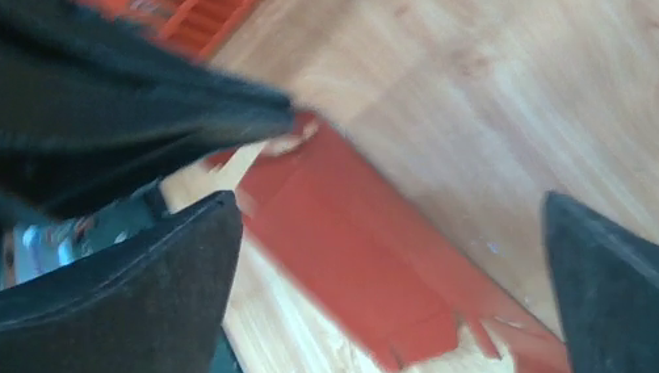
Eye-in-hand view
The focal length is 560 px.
| viewer distance to the point at (127, 71) | 14.7 cm |
| viewer distance to the point at (612, 233) | 10.7 cm |
| viewer distance to the point at (356, 92) | 42.4 cm |
| viewer distance to the point at (139, 315) | 9.8 cm |
| viewer distance to the point at (435, 36) | 39.5 cm |
